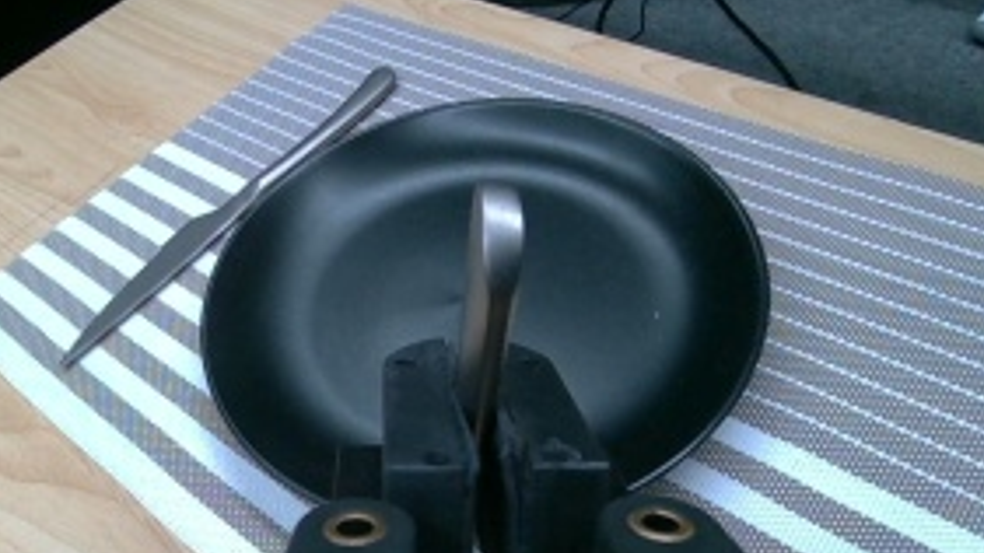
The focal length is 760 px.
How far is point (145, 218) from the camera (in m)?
0.386
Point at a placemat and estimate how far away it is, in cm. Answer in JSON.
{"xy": [915, 470], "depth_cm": 24.4}
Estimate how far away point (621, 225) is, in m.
0.314
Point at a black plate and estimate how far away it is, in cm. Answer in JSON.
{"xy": [341, 274], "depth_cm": 32.5}
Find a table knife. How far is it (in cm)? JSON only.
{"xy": [190, 239], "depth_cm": 36.5}
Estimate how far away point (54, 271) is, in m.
0.375
